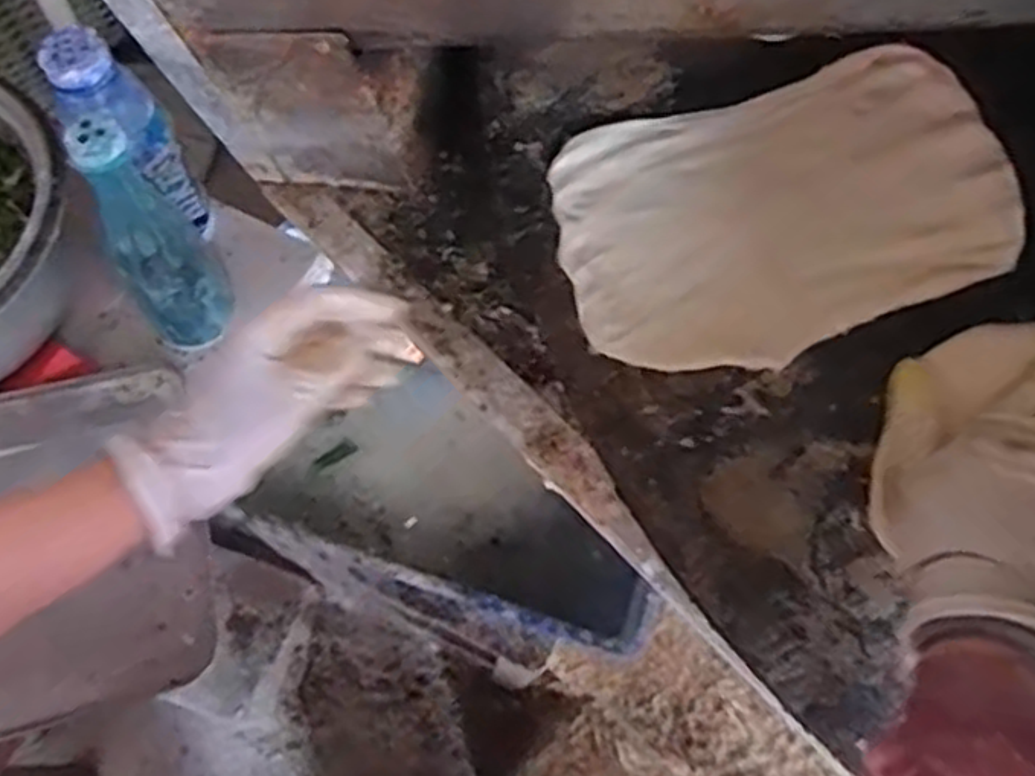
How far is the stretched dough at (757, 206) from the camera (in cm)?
52.4
